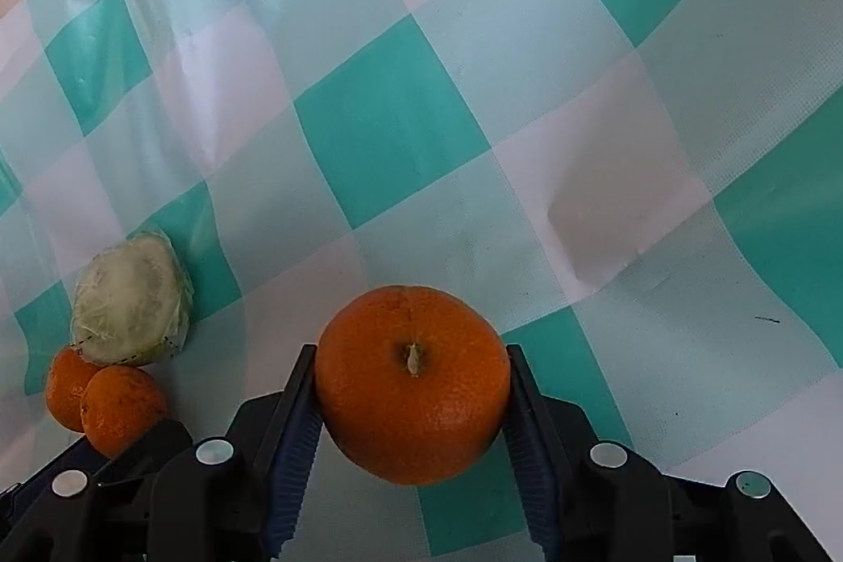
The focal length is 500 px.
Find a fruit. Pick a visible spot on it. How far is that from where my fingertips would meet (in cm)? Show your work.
Where the fingertips would meet: at (414, 375), depth ≈ 12.9 cm
Fruit: at (413, 373), depth ≈ 9.3 cm
Forward = object depth − fingertip depth = 9.3 − 12.9 = -3.6 cm
Right of the fingertips ≈ 0.0 cm
Down from the fingertips ≈ -1.0 cm
Total distance = √(forward² + right² + down²) = √((-3.6)² + 0.0² + (-1.0)²) = 3.7 cm
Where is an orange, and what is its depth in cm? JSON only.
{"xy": [68, 373], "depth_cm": 17.1}
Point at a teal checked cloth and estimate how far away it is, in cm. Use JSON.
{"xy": [650, 35], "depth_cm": 12.9}
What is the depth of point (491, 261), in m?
0.155
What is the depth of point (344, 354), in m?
0.099
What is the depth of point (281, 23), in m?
0.186
